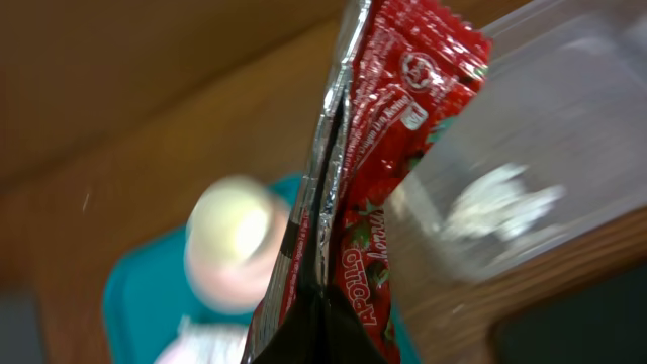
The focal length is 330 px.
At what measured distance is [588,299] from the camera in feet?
1.025

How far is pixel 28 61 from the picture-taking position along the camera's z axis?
12.93 inches

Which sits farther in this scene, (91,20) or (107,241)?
(107,241)

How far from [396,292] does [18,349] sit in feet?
1.441

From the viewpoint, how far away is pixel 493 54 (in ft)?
1.277

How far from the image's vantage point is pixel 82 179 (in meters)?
0.455

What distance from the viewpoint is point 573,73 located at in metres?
0.374

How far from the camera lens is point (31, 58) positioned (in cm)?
32.7

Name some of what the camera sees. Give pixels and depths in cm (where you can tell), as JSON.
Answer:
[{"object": "blurred white napkin", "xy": [495, 197], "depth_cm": 33.0}, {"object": "small white cup", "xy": [230, 235], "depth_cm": 30.4}, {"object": "clear tub", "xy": [546, 121]}, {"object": "red shiny snack wrapper", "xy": [396, 152]}]

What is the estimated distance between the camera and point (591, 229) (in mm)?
332

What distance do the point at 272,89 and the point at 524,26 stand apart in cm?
31.7

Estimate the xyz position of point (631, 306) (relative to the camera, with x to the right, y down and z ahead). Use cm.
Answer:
(29.1, 11.9, 30.5)

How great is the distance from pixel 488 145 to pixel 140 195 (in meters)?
0.438

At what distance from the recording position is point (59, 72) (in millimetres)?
352

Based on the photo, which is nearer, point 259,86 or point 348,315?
point 348,315

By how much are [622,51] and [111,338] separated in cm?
66.7

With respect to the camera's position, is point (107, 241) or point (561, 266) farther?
point (107, 241)

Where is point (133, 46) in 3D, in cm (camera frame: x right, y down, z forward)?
(-21.0, -15.1, 36.5)
